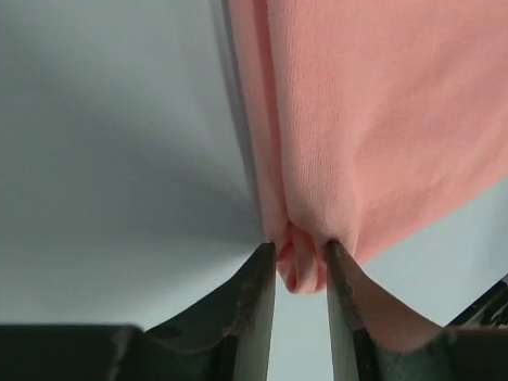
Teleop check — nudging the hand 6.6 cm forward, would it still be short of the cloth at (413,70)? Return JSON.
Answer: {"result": false}
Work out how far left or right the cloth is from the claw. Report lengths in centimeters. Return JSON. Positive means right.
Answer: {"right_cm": 3.9}
